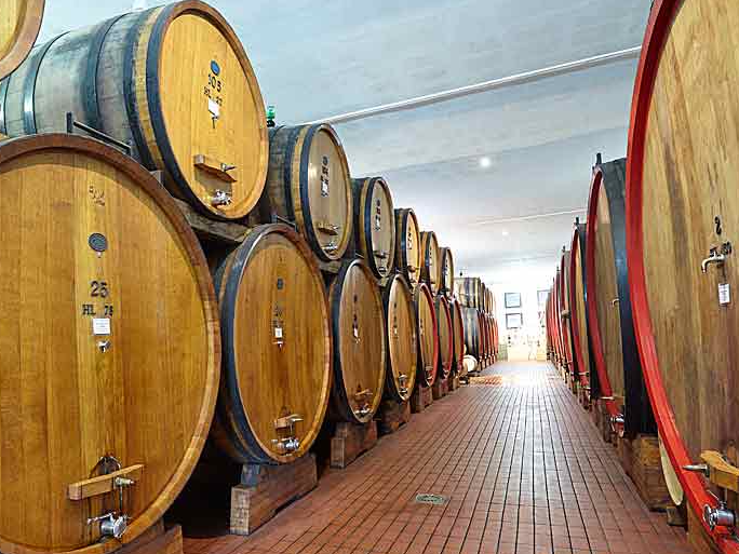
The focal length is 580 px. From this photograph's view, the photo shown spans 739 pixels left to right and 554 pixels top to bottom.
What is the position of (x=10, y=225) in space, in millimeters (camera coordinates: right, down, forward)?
(-1007, -147, 1509)

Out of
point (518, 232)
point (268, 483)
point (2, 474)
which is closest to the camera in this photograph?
point (2, 474)

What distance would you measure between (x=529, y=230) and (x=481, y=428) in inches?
485

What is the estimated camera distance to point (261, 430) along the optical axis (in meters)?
2.84

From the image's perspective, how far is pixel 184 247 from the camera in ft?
7.41

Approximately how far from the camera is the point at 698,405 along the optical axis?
1889mm

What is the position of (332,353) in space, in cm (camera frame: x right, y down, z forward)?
(-26, 50, 379)

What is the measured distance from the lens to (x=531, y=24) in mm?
5537

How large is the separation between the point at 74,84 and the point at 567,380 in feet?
30.1

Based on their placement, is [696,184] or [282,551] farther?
[282,551]

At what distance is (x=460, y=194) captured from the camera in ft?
40.8

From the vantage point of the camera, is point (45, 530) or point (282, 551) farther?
point (282, 551)

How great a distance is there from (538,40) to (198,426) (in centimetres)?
516

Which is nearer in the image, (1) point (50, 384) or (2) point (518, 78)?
(1) point (50, 384)

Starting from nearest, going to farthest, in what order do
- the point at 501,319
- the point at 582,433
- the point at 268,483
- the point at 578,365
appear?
the point at 268,483, the point at 582,433, the point at 578,365, the point at 501,319

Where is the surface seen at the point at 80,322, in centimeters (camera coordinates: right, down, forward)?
(-90, 14, 171)

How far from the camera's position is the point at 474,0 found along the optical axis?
5.05 m

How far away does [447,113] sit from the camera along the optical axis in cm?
777

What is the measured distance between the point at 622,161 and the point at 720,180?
1.85 metres

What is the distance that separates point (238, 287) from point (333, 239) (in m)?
1.69

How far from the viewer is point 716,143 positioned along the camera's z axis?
157 cm

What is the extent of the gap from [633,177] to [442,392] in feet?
21.7

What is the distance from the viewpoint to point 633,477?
3.49m
